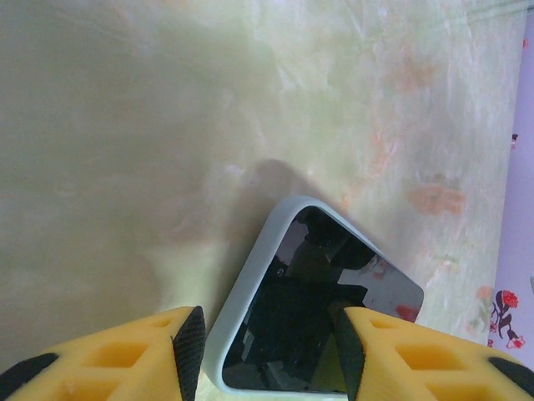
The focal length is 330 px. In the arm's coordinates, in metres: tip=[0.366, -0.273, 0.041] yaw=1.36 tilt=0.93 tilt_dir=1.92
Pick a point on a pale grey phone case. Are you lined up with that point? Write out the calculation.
Pale grey phone case: pixel (251, 276)
Going straight down, the gripper lands at: (214, 282)
Gap right in the picture ≈ 0.010 m
Gap up in the picture ≈ 0.002 m
Picture right, in the arm's axes = (cos(yaw), sin(yaw)) = (cos(1.36), sin(1.36)) = (0.209, 0.978)
Picture up, in the arm's axes = (-sin(yaw), cos(yaw)) = (-0.978, 0.209)
Move = gap right · picture right + gap up · picture up = 0.010 · (0.209, 0.978) + 0.002 · (-0.978, 0.209) = (0.000, 0.010) m
New position = tip + move = (0.366, -0.273) + (0.000, 0.010) = (0.366, -0.263) m
Length of the move = √(0.000² + 0.010²) = 0.010 m
Lined up (within 0.02 m)? 0.010 < 0.02, so yes
